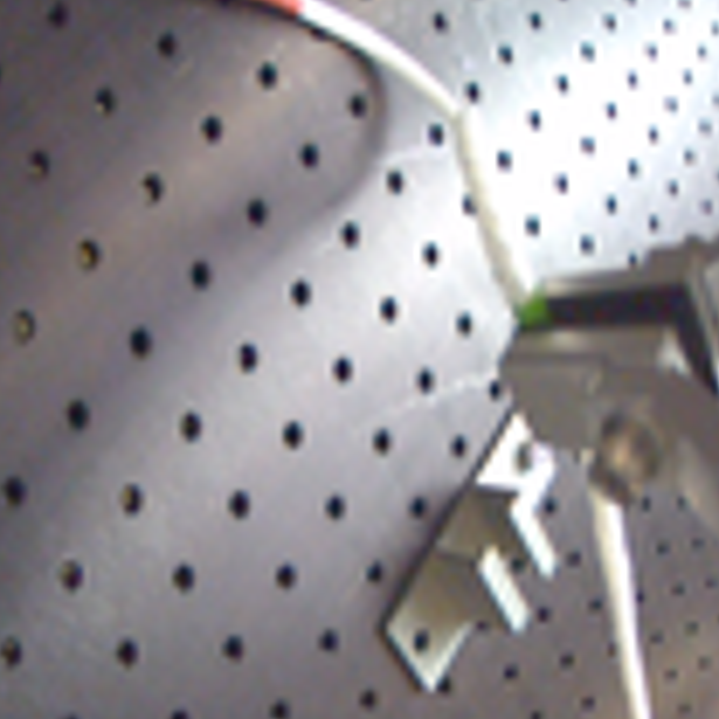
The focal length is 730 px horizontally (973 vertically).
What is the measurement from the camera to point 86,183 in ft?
0.642

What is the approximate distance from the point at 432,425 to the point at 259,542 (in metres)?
0.073

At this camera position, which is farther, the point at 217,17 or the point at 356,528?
the point at 356,528

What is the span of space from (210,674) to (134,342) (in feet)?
0.266

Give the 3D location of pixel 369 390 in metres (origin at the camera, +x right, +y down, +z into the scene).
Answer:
(0.004, 0.008, 0.247)

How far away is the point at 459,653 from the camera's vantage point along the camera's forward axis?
0.268m

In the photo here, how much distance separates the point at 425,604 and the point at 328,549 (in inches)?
1.65

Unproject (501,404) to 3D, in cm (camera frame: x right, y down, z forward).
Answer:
(5.5, 1.3, 28.0)

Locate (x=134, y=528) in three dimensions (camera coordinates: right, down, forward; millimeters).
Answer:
(-65, 37, 203)

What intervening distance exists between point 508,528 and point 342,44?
14.0 cm

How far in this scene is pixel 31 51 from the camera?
0.186m

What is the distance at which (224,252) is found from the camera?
8.63 inches

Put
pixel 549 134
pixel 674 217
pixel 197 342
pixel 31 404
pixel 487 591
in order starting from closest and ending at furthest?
pixel 31 404
pixel 197 342
pixel 487 591
pixel 549 134
pixel 674 217

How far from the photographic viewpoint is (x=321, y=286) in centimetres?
23.7

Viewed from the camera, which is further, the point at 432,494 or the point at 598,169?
the point at 598,169

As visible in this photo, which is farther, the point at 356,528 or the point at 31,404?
the point at 356,528

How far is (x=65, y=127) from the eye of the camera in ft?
0.630

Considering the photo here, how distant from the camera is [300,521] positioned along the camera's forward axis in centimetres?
23.3

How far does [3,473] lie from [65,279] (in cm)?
4.4

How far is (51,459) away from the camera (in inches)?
7.48

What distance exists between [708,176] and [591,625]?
199mm

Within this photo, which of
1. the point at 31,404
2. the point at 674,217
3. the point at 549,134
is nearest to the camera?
the point at 31,404

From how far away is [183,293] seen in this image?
212mm
